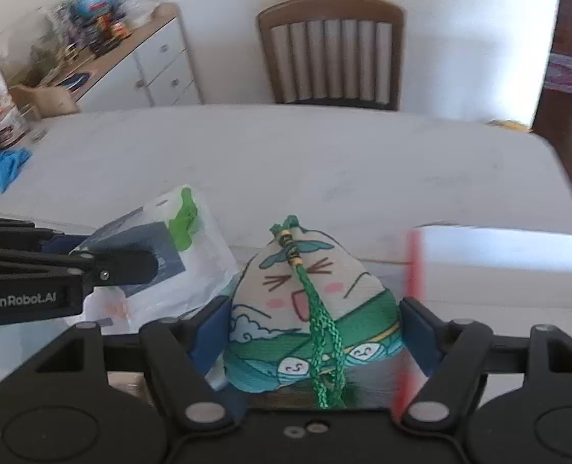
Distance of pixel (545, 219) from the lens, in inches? Roughly 15.6 inches.
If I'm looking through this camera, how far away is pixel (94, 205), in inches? That's 21.0 inches.
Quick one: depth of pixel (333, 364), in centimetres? 11.9 centimetres, roughly.
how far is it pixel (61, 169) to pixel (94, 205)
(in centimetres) Best guess: 17.7 centimetres.
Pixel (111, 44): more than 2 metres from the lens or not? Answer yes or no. No
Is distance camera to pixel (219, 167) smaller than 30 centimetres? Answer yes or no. No
